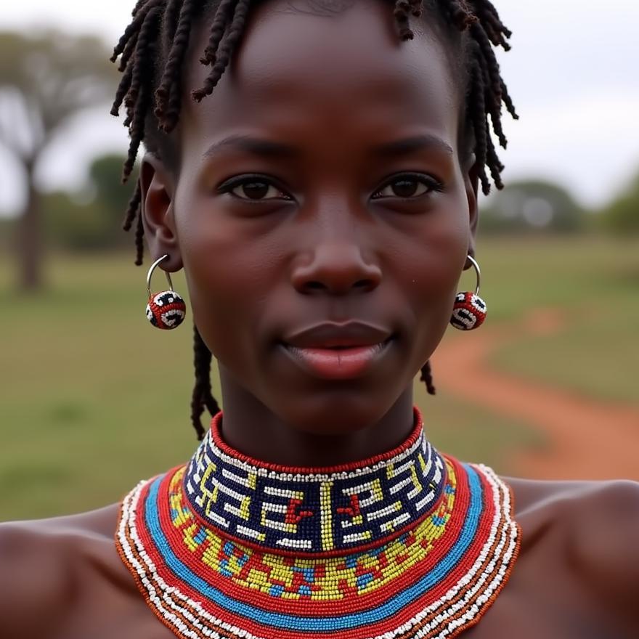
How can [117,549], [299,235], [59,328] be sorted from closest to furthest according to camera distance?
[299,235] < [117,549] < [59,328]

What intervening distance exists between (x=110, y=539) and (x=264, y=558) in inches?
12.8

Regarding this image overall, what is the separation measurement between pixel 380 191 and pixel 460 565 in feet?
2.25

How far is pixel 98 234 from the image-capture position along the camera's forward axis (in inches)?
1663

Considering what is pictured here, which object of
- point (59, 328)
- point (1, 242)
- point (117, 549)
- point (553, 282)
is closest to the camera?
point (117, 549)

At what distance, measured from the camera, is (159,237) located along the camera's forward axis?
167cm

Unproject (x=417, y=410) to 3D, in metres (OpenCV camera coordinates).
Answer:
(0.19, 0.18, 1.73)

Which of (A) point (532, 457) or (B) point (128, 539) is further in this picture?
(A) point (532, 457)

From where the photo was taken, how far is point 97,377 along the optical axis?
11.4m

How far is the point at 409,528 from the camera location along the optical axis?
5.23 ft

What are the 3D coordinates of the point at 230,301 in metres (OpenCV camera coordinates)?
(-0.14, -0.03, 1.43)

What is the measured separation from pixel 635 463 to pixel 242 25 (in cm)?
618

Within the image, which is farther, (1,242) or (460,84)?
(1,242)

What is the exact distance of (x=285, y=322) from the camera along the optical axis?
1378 mm

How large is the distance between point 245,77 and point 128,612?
93 cm

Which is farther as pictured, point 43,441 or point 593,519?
point 43,441

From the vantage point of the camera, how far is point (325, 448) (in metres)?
1.57

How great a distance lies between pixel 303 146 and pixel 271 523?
25.4 inches

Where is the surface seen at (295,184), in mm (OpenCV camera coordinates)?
(-37, -209, 1405)

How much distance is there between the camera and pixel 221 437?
5.57ft

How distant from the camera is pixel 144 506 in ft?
5.76

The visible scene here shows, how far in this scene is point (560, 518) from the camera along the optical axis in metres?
1.68

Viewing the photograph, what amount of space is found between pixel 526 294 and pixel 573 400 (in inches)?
449
